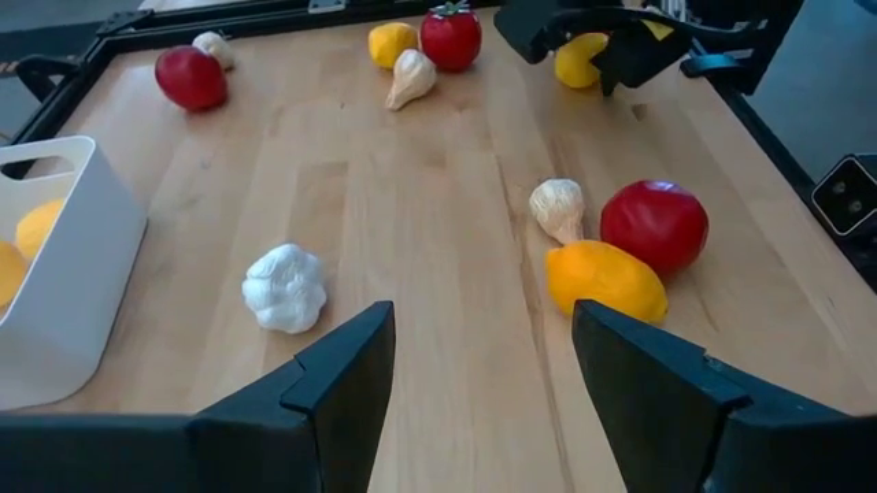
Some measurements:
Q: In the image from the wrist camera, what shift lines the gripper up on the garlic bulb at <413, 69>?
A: left by 4.1cm, up by 7.6cm
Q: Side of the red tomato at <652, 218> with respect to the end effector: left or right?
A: right
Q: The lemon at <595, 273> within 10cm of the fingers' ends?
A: no
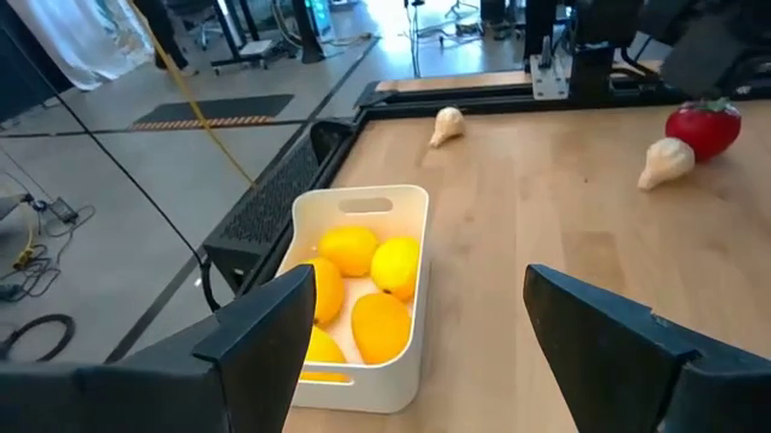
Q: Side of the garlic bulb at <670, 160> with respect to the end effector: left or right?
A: right
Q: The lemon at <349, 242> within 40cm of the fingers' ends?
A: yes
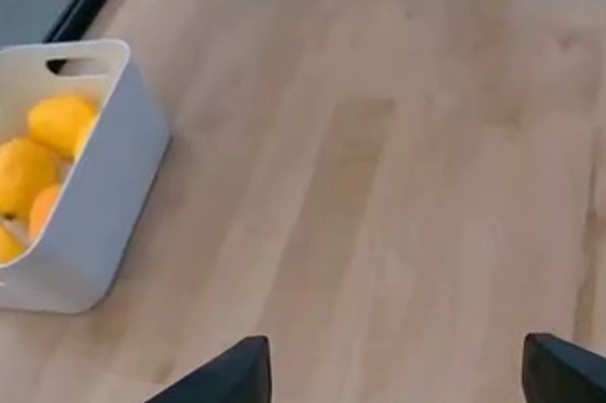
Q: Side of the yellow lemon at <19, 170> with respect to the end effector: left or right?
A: left
